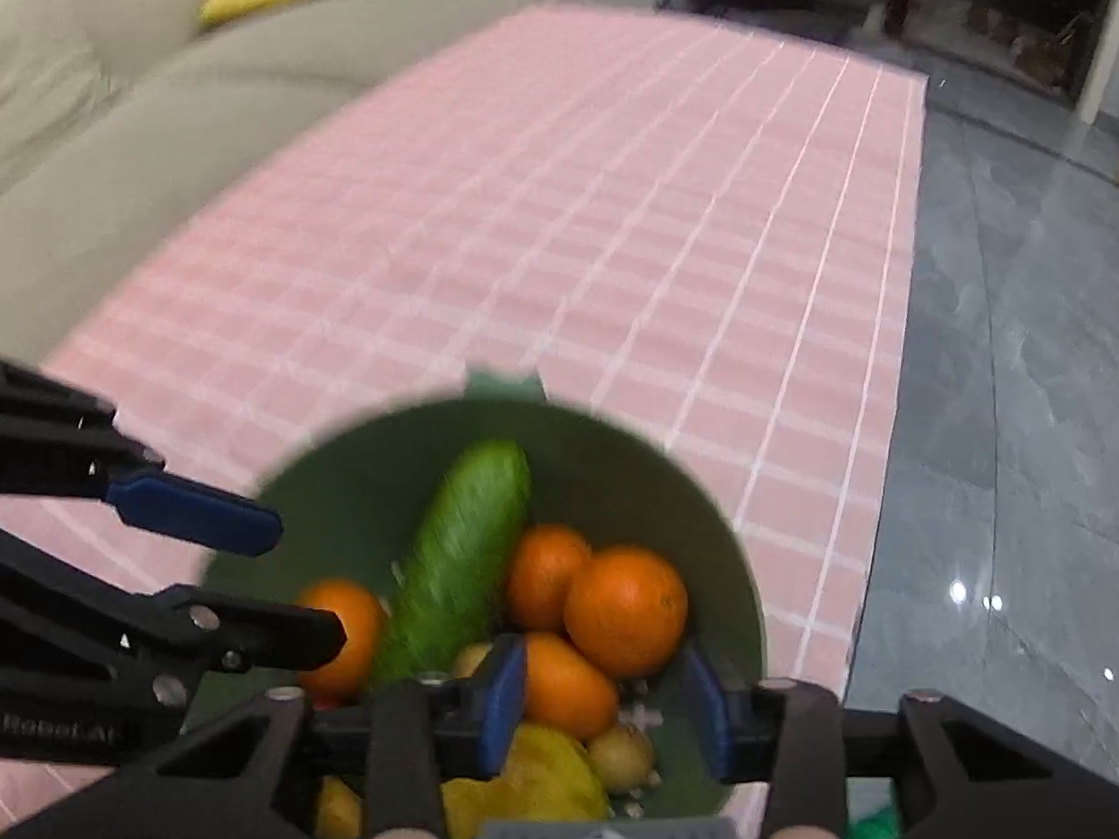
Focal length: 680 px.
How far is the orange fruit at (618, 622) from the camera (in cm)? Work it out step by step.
True span ~ 4.5 cm
Edges: (591, 661), (663, 559)
Span in pixels = sqrt((663 - 591)**2 + (661 - 559)**2) = 125 px
Depth = focal length * true span / span in pixels = 680 * 4.5 / 125 = 24.5 cm
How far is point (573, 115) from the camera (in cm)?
58.3
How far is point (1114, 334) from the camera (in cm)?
107.4
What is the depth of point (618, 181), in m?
0.503
